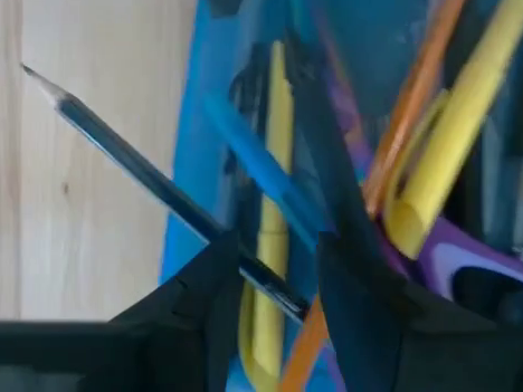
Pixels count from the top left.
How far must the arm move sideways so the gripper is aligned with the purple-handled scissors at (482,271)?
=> 6.2 cm to the right.
